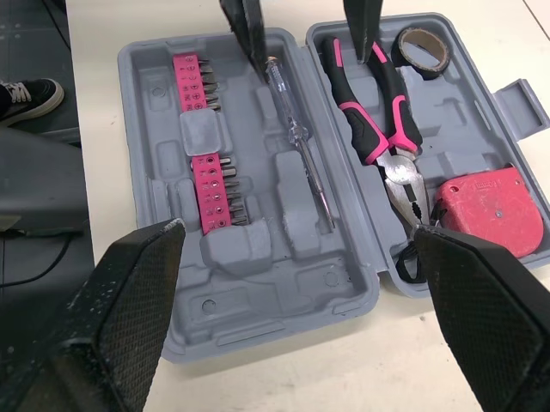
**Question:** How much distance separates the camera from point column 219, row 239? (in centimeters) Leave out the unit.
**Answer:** 18.1

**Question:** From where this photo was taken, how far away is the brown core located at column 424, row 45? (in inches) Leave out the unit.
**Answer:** 10.1

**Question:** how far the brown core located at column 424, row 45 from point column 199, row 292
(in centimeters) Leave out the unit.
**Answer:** 24.2

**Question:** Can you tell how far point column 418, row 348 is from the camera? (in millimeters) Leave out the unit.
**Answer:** 189

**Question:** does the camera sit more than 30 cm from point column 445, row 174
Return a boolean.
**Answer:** False

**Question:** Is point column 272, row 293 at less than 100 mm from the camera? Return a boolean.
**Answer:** False

